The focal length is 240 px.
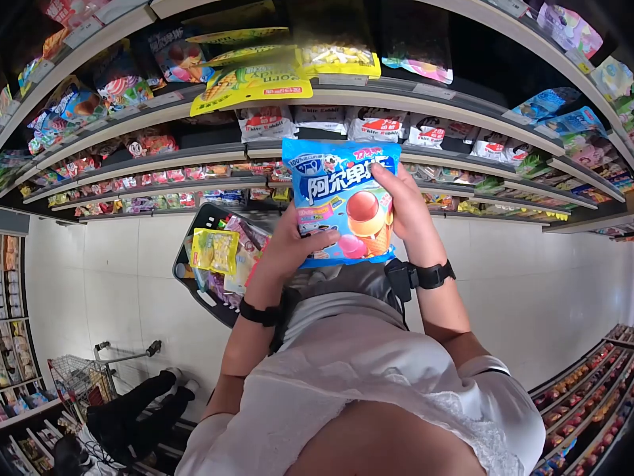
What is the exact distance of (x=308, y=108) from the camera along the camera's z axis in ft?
2.034

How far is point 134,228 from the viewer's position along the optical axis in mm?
1348

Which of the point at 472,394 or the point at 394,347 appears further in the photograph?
the point at 394,347

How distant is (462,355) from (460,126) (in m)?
0.658

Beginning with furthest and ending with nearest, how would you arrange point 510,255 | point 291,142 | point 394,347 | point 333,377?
1. point 510,255
2. point 291,142
3. point 394,347
4. point 333,377

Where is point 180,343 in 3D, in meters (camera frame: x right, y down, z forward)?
(-0.896, 0.695, 1.317)

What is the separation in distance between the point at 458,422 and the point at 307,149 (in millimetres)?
354

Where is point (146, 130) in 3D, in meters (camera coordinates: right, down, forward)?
(-0.519, -0.336, 0.560)

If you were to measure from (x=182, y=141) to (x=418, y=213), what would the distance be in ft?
2.428

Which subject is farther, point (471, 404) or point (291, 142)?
point (291, 142)

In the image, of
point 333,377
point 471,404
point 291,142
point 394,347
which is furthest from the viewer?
point 291,142

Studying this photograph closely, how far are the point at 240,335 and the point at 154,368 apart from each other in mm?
1628

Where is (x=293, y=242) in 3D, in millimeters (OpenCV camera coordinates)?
(-30, 6, 320)

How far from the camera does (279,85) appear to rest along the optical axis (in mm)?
294

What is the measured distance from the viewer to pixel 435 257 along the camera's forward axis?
32.4cm

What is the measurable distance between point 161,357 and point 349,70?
6.102ft

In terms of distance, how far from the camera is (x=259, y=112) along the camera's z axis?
541mm

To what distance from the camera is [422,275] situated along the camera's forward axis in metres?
0.343

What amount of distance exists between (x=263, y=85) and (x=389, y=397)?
0.404m

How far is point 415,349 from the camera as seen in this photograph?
23.2 centimetres

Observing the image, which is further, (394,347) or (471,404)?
(394,347)

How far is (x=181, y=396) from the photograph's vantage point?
46.74 inches

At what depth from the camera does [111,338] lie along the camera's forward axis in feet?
4.204
